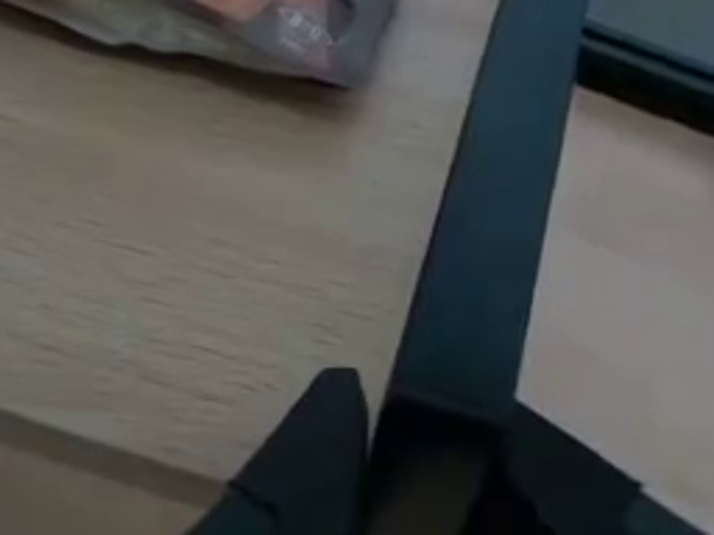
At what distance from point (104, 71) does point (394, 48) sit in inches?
1.92

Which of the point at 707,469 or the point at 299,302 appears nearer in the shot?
the point at 299,302

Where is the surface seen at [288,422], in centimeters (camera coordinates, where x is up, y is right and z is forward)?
(-1.5, -0.7, 8.8)

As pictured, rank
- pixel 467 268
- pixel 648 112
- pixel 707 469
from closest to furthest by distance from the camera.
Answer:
pixel 467 268, pixel 707 469, pixel 648 112

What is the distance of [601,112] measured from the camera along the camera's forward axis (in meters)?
0.38

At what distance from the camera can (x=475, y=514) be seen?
0.288 ft

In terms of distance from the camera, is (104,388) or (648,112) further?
(648,112)

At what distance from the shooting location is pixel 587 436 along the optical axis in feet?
0.93

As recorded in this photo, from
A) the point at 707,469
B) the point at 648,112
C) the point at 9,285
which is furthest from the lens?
the point at 648,112

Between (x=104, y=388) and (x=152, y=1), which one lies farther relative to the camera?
(x=152, y=1)

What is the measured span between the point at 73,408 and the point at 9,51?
6.9 centimetres

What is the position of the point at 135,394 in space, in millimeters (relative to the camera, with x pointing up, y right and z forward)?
(-16, -28, 111)

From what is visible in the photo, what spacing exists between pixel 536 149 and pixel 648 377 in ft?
0.69

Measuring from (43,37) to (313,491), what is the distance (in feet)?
0.35

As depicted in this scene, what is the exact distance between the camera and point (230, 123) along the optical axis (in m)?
0.14

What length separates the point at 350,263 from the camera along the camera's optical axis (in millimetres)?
127

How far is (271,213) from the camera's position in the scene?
131 mm

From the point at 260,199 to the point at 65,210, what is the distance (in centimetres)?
2.8

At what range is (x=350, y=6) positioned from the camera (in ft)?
0.49

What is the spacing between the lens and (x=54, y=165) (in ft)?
0.43

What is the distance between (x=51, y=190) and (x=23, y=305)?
0.02 meters

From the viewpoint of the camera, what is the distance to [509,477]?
0.258 feet

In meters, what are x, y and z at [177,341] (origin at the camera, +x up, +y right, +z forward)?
(-0.010, -0.023, 0.117)
